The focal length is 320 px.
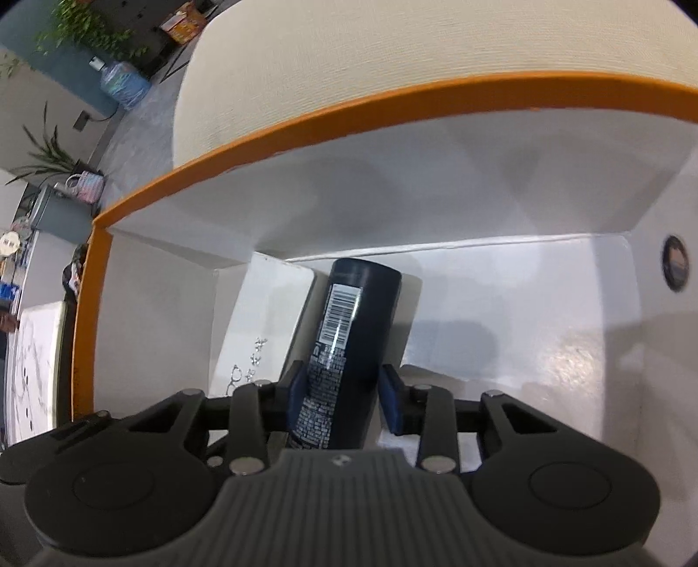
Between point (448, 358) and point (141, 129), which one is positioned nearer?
point (448, 358)

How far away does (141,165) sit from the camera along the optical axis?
151.6cm

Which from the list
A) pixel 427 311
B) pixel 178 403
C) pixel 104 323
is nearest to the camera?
pixel 178 403

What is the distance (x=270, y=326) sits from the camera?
0.574 feet

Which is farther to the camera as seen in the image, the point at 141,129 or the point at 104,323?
the point at 141,129

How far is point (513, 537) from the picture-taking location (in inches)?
1.40

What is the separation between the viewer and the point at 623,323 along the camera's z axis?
126 mm

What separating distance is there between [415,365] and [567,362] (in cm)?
8.4

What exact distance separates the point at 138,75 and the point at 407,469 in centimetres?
333.7

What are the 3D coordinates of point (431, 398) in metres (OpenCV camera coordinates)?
(0.025, 0.030, 0.090)

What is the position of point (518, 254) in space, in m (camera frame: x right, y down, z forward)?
(0.093, -0.022, 0.159)

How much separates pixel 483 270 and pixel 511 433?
0.117 m

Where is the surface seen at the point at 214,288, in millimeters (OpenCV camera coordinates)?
(-89, -4, 210)

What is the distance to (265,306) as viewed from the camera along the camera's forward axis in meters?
0.180

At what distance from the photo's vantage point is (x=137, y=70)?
195.4 centimetres

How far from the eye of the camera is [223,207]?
13.5cm

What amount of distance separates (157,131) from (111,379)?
2.039 metres

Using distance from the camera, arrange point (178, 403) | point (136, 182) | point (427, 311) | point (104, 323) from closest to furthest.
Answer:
point (178, 403)
point (104, 323)
point (427, 311)
point (136, 182)

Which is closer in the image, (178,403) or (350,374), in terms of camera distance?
(178,403)

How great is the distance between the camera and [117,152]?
186.9cm

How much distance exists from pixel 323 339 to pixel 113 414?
0.117 m

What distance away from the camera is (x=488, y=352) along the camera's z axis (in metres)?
0.157

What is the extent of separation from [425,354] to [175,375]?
14.6 cm
